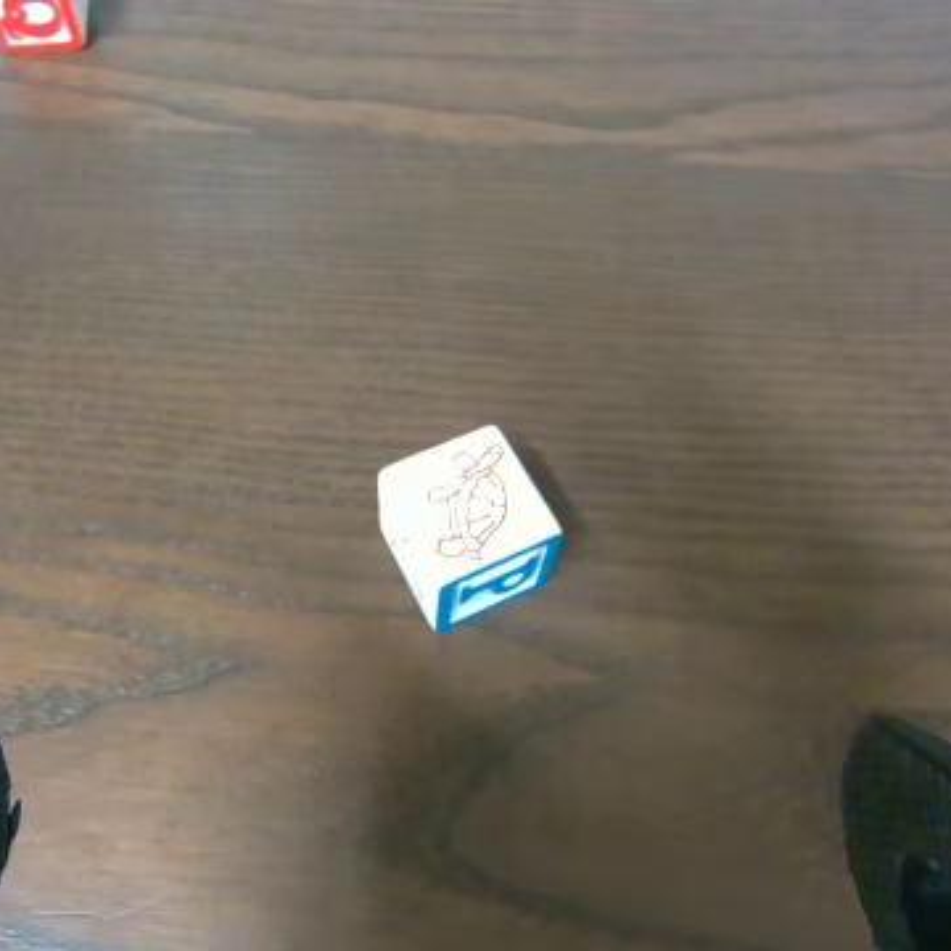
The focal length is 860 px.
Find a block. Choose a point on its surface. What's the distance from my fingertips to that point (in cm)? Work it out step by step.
Where the fingertips would meet: at (410, 786), depth ≈ 9.5 cm
Block: at (468, 527), depth ≈ 18.0 cm
Ahead = object depth − fingertip depth = 18.0 − 9.5 = 8.5 cm
Right of the fingertips ≈ 1.2 cm
Down from the fingertips ≈ -2.3 cm
Distance = √(ahead² + right² + down²) = √(8.5² + 1.2² + (-2.3)²) = 8.9 cm
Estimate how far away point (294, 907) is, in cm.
16.9
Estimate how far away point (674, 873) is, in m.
0.173
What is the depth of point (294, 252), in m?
0.256
